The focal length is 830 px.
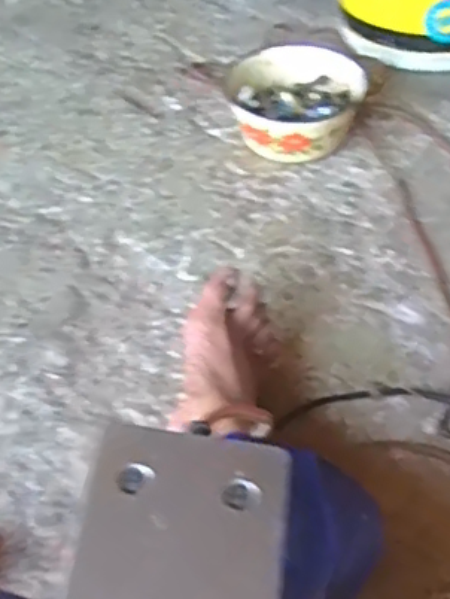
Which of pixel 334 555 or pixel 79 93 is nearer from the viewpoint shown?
pixel 334 555

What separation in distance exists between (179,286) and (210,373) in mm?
216

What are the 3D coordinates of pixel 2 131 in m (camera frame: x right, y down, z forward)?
(-0.312, -0.236, 1.158)

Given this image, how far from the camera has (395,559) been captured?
2.376 feet

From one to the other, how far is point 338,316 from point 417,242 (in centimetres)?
15.5

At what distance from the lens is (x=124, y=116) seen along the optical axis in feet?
3.834

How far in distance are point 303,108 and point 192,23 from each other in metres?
0.398

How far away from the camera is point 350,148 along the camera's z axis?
1.129 m

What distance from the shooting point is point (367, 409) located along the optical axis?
81.5 cm

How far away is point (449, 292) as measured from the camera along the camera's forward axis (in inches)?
35.87

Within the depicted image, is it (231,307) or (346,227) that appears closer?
(231,307)

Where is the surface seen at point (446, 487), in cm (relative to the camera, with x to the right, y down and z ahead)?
(19.9, 16.8, 76.1)

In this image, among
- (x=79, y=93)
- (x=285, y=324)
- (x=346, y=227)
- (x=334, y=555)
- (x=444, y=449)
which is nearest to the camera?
(x=334, y=555)

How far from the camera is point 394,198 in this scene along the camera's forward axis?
1.038 m

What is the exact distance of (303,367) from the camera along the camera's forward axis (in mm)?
862

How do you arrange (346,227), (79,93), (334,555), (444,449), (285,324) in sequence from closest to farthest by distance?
(334,555) → (444,449) → (285,324) → (346,227) → (79,93)

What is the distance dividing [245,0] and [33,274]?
0.711m

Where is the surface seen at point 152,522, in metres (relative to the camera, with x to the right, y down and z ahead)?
(-0.026, 0.079, 0.308)

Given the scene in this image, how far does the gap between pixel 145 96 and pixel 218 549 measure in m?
0.994

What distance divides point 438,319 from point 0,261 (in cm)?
50.8

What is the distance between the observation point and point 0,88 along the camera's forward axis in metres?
1.255

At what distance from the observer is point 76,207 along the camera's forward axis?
3.472 feet
